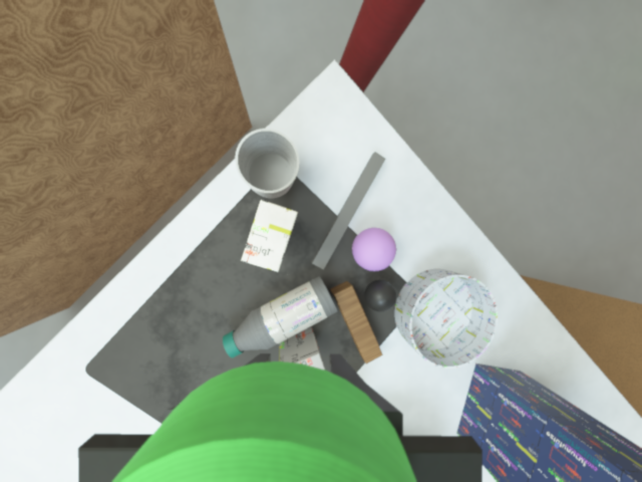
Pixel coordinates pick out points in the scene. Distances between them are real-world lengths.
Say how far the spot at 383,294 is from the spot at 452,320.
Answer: Around 14.5 centimeters
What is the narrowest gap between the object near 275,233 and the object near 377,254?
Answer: Around 8.8 centimeters
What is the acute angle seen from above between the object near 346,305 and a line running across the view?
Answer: Around 66°
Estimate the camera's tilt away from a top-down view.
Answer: Around 10°
